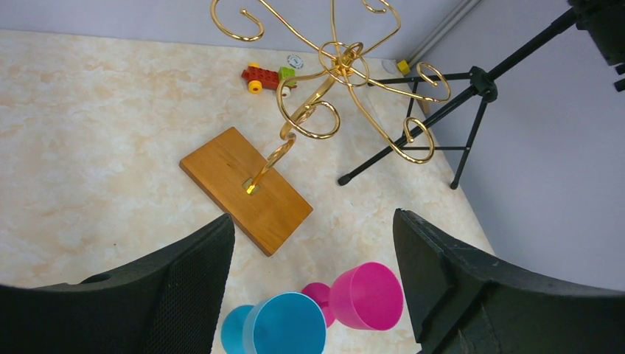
Input: Gripper needs to go left or right to reach the pink goblet?
Output: right
Input: Estimate how much forward motion is left before the fingertips draw even with the pink goblet. [centimetres]
Output: 6.8
